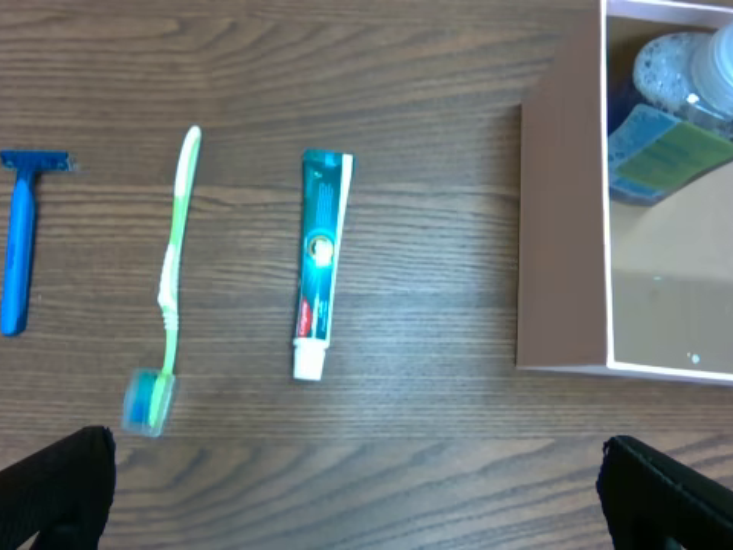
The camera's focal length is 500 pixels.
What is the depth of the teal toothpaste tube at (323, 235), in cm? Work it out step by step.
Actual size ≈ 14.4 cm
Edge pixels: (316, 378), (328, 151)
Size in the image = √((328 − 316)² + (378 − 151)²) = 227 px
Distance from the camera = focal length × actual size ÷ size in the image = 500 × 14.4 ÷ 227 = 31.7 cm
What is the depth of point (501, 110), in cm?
34.3
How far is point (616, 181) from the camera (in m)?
0.308
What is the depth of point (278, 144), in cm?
32.6
